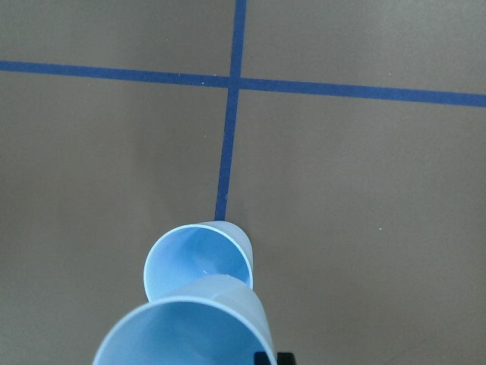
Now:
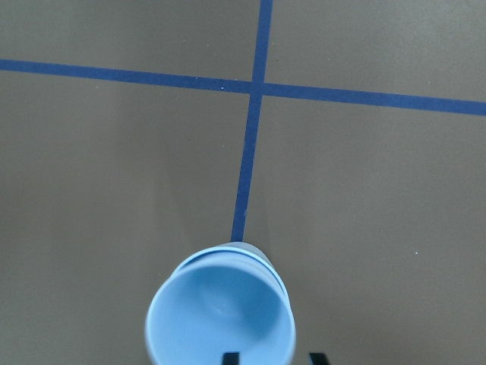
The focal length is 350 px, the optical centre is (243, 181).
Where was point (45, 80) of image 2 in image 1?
[41, 79]
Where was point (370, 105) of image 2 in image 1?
[336, 96]
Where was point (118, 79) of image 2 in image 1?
[107, 77]
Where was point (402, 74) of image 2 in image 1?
[365, 67]
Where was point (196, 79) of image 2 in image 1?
[179, 75]
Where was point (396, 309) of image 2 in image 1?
[363, 279]
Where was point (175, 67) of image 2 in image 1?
[159, 64]
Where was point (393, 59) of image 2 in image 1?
[357, 54]
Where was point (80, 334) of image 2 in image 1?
[81, 310]
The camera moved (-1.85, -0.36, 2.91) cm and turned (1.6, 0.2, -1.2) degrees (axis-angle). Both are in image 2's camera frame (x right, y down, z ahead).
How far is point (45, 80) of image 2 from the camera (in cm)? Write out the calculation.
Same point in image 1: (41, 79)
Lens distortion: small
With the camera's turn undone = (41, 79) rotated by (-1.6, -0.2, 1.2) degrees = (43, 85)
Shift in y = 85 − 80 = 5 px, too small to triangulate
Depth by eye ≈ 31.5 cm
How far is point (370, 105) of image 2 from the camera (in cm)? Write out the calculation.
Same point in image 1: (336, 96)
Lens distortion: small
With the camera's turn undone = (336, 96) rotated by (-1.6, -0.2, 1.2) degrees = (336, 108)
Shift in x = 336 − 370 = -34 px
Pixels from centre = 336 − 243 = 93 px
Depth = (focal length × move right − pixels from centre × move ahead) ÷ shift = (350 × (-1.85) − 93 × 2.91) ÷ (-34) = (-647.5 − 270.63) ÷ (-34) = -918.13 ÷ (-34) = 27.0 cm
